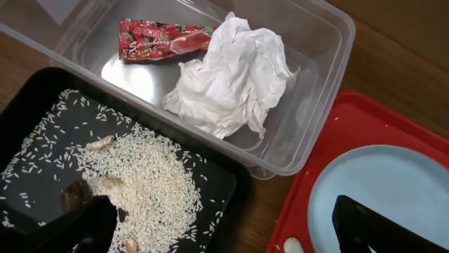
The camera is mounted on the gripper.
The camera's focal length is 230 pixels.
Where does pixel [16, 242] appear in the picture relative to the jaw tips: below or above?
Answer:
below
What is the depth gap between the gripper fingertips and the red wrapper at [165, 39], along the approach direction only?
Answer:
10.0 inches
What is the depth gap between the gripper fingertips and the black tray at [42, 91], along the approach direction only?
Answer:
7.0 inches
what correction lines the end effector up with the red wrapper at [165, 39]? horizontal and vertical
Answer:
left 3.1 inches, up 1.7 inches
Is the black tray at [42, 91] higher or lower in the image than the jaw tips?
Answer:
higher
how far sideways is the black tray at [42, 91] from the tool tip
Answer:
left 8.2 inches
